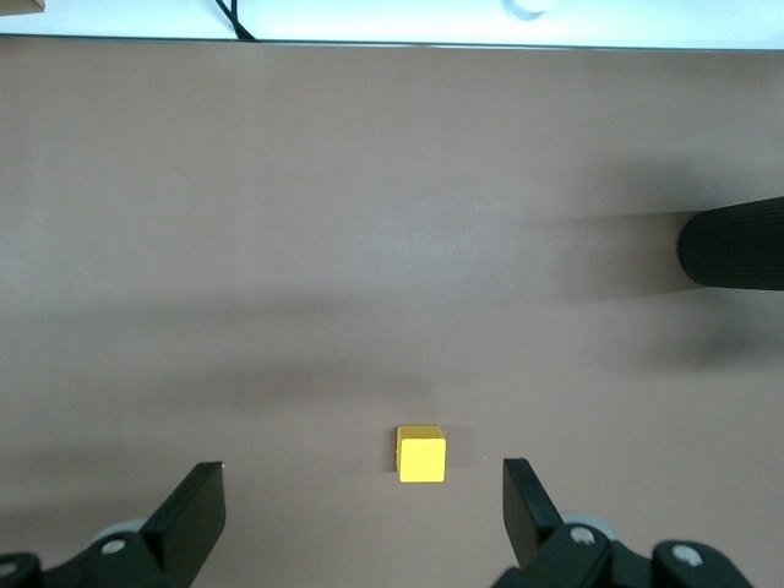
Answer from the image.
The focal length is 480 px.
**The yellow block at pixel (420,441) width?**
5.3 cm

